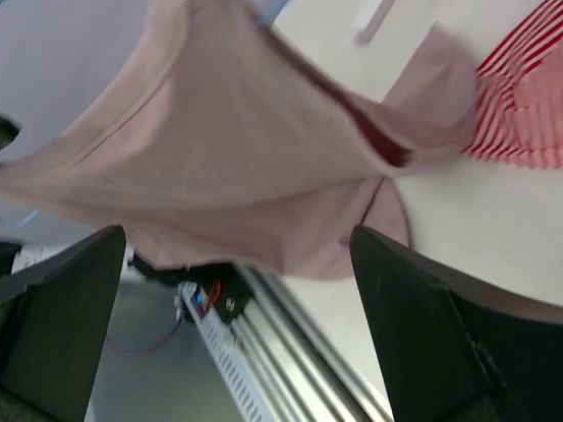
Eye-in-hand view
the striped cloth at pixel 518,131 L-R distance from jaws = Right: 27 cm
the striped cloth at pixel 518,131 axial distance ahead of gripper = 20 cm
